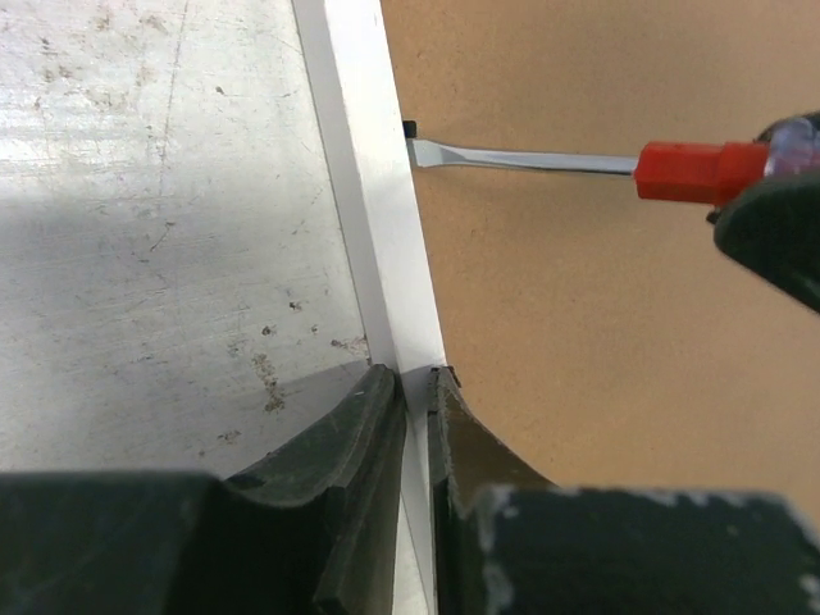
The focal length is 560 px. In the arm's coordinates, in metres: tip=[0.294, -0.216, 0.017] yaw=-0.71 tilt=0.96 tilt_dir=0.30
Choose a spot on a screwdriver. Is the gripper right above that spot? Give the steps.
Screwdriver: pixel (679, 172)
Where the gripper would land: (389, 370)
Gap right in the picture ≈ 0.016 m
Gap up in the picture ≈ 0.048 m
Picture right, in the arm's axes = (cos(yaw), sin(yaw)) = (cos(-0.71), sin(-0.71)) = (0.758, -0.652)
Picture up, in the arm's axes = (-sin(yaw), cos(yaw)) = (0.652, 0.758)
Move = gap right × picture right + gap up × picture up = 0.016 × (0.758, -0.652) + 0.048 × (0.652, 0.758) = (0.043, 0.026) m
Goal = tip + move = (0.294, -0.216) + (0.043, 0.026) = (0.337, -0.190) m
Distance to move = √(0.043² + 0.026²) = 0.050 m
Lined up (within 0.02 m)? 0.050 ≥ 0.02, so no
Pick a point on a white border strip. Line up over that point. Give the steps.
White border strip: pixel (340, 80)
Where the gripper would land: (389, 370)
Gap right in the picture ≈ -0.019 m
Gap up in the picture ≈ 0.073 m
Picture right, in the arm's axes = (cos(yaw), sin(yaw)) = (cos(-0.71), sin(-0.71)) = (0.758, -0.652)
Picture up, in the arm's axes = (-sin(yaw), cos(yaw)) = (0.652, 0.758)
Move = gap right × picture right + gap up × picture up = -0.019 × (0.758, -0.652) + 0.073 × (0.652, 0.758) = (0.033, 0.068) m
Goal = tip + move = (0.294, -0.216) + (0.033, 0.068) = (0.327, -0.148) m
Distance to move = √(0.033² + 0.068²) = 0.076 m
Lined up before the move (within 0.02 m)? 0.076 ≥ 0.02, so no
